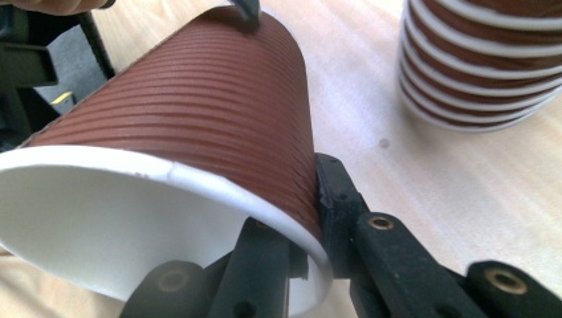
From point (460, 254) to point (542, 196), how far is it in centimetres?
5.3

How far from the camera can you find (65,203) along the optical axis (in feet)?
0.330

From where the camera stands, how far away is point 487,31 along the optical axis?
105 mm

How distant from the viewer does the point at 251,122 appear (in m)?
0.075

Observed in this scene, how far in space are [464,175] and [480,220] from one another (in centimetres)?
2.6

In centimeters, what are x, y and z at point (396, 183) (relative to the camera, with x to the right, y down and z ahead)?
(7.0, 1.5, 17.5)

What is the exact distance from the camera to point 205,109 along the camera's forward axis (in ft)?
0.230

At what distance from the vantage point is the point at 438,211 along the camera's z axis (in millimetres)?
164

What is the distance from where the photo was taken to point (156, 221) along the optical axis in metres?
0.151

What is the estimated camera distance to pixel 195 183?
0.058m

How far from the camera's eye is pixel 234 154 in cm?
6.7

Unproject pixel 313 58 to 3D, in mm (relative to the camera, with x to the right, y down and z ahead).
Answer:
(25, -76, 220)

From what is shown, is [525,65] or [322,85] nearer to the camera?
[525,65]

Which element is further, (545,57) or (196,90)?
(545,57)

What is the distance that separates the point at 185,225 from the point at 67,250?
0.056 meters

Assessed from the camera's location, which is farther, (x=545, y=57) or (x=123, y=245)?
(x=123, y=245)

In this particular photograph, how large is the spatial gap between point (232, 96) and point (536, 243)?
0.559 ft
